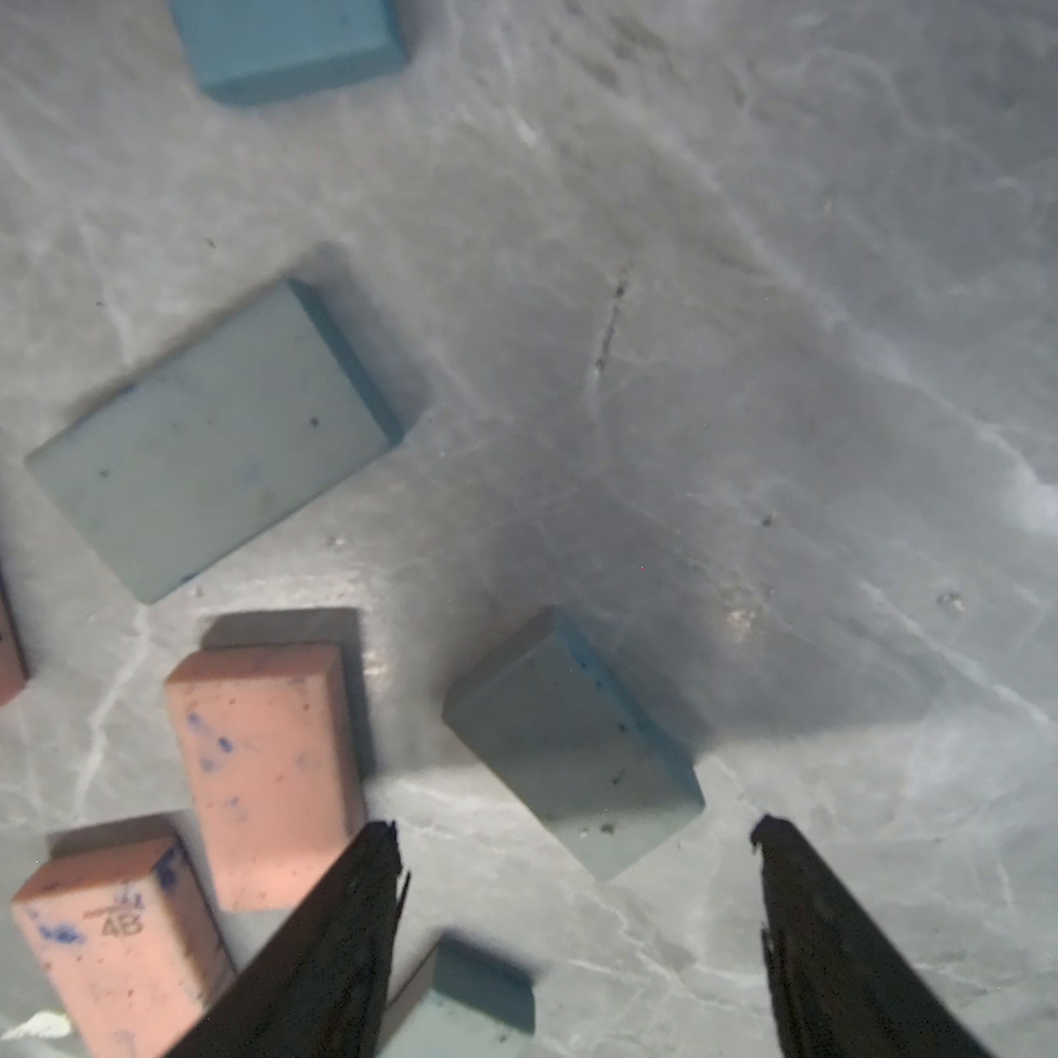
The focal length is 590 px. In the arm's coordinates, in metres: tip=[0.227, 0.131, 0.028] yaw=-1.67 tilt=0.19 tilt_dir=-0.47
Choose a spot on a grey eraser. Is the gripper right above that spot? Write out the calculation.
Grey eraser: at (568, 742)
Where the gripper would land: (579, 802)
Error right in the picture: about -0.002 m
Error up in the picture: about 0.012 m
Picture right, in the arm's axes = (cos(yaw), sin(yaw)) = (cos(-1.67), sin(-1.67)) = (-0.099, -0.995)
Picture up, in the arm's axes = (-sin(yaw), cos(yaw)) = (0.995, -0.099)
Move = error right * picture right + error up * picture up = -0.002 * (-0.099, -0.995) + 0.012 * (0.995, -0.099) = (0.012, 0.001) m
Target = tip + move = (0.227, 0.131) + (0.012, 0.001) = (0.239, 0.132) m
Distance to move = sqrt(0.012^2 + 0.001^2) = 0.012 m
Lined up (within 0.02 m)? 0.012 < 0.02, so yes
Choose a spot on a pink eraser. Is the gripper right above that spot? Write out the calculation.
Pink eraser: at (270, 771)
Where the gripper would land: (579, 802)
Error right in the picture: about -0.051 m
Error up in the picture: about 0.010 m
Picture right, in the arm's axes = (cos(yaw), sin(yaw)) = (cos(-1.67), sin(-1.67)) = (-0.099, -0.995)
Picture up, in the arm's axes = (-sin(yaw), cos(yaw)) = (0.995, -0.099)
Move = error right * picture right + error up * picture up = -0.051 * (-0.099, -0.995) + 0.010 * (0.995, -0.099) = (0.015, 0.050) m
Target = tip + move = (0.227, 0.131) + (0.015, 0.050) = (0.242, 0.181) m
Distance to move = sqrt(0.015^2 + 0.050^2) = 0.052 m
Lined up (within 0.02 m)? 0.052 >= 0.02, so no
